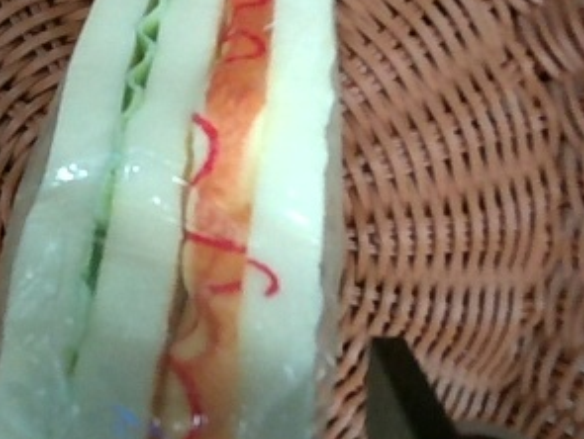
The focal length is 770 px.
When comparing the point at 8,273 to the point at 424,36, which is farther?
the point at 424,36

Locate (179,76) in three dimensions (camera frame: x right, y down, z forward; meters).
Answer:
(-0.021, -0.026, 0.137)

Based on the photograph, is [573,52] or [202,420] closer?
[202,420]

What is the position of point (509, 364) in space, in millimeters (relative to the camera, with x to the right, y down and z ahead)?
(59, 39, 222)

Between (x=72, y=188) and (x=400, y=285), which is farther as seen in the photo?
(x=400, y=285)

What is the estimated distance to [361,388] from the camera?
0.222 metres

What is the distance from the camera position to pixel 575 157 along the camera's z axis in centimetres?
20.2

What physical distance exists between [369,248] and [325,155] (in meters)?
0.075

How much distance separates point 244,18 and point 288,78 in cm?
1.6

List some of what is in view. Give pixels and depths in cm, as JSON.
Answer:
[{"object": "wrapped sandwich", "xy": [175, 297], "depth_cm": 11.8}]

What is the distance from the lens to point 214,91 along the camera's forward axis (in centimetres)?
13.6

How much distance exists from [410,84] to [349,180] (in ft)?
0.096

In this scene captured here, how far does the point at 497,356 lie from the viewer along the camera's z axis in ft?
0.726

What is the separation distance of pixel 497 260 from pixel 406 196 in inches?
1.26

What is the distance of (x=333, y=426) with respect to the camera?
22.5 centimetres

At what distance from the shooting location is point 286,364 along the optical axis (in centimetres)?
11.9

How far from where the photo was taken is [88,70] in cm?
13.8

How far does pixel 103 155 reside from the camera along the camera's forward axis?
0.127 metres
